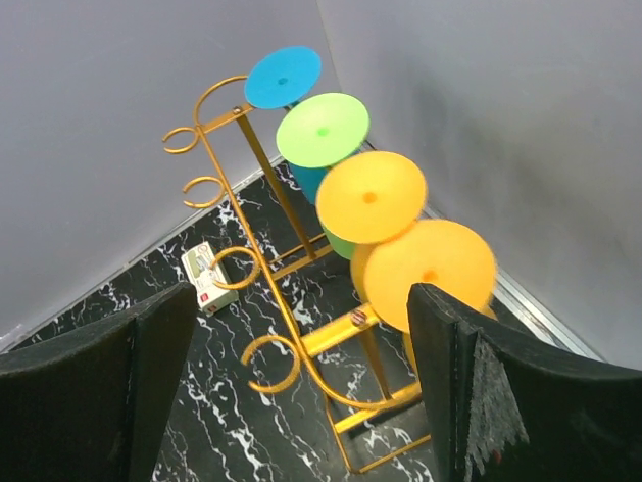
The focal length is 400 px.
What is the depth value of the point at (245, 458) (m)? Reply in plain English. The point at (245, 458) lies at roughly 0.530 m from the camera.
Which is nearest the camera out of the point at (540, 258) and the point at (462, 397)? Reply in plain English. Measured from the camera, the closer of the point at (540, 258) and the point at (462, 397) is the point at (462, 397).
Can you tell how far the point at (298, 163) is from the camera (m)? Reply in plain English. From the viewpoint of this photo, the point at (298, 163) is 0.307 m away.
Which is further off, the point at (461, 235) or the point at (333, 418)? Reply in plain English. Comparing the point at (333, 418) and the point at (461, 235), the more distant object is the point at (333, 418).
what is distance of the point at (46, 373) to the camera
In m, please. Reply in plain English. The picture puts the point at (46, 373) at a depth of 0.066 m.
What's the straight distance from the point at (245, 458) over to the point at (540, 258) (m)? Reply in plain English. The actual distance between the point at (245, 458) and the point at (540, 258) is close to 0.453 m.
How far would I have to move to get from the point at (298, 163) to the point at (461, 235) in a straight line (m)? Reply in plain English. Measured point to point, the point at (298, 163) and the point at (461, 235) are 0.134 m apart.
Checking: how far is the point at (333, 418) from the point at (46, 373) (m)? Reply in plain English. The straight-line distance between the point at (333, 418) and the point at (46, 373) is 0.511 m.
